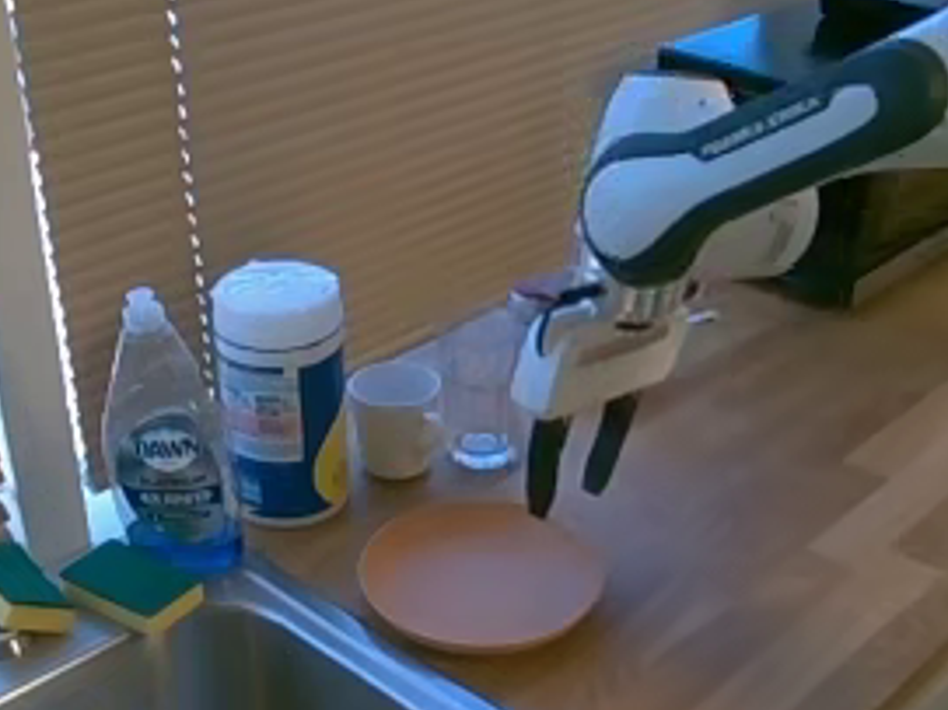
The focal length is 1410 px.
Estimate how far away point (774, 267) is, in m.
0.979
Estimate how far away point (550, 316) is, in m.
1.013
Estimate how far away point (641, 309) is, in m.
1.047
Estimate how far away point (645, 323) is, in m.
1.078
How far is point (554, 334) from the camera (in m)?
1.019
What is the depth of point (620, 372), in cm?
110.2
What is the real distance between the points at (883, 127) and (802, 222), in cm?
17.0
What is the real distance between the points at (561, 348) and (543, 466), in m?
0.118
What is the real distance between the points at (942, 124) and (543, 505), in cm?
43.8
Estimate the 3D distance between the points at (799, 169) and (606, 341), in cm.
26.6
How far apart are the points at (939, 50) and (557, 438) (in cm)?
40.6
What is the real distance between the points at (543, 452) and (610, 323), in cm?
11.3
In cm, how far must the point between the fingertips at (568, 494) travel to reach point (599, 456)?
4.7
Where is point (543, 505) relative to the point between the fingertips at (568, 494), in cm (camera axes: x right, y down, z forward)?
-2.5, 0.6, -4.3
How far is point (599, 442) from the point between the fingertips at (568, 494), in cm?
5.4
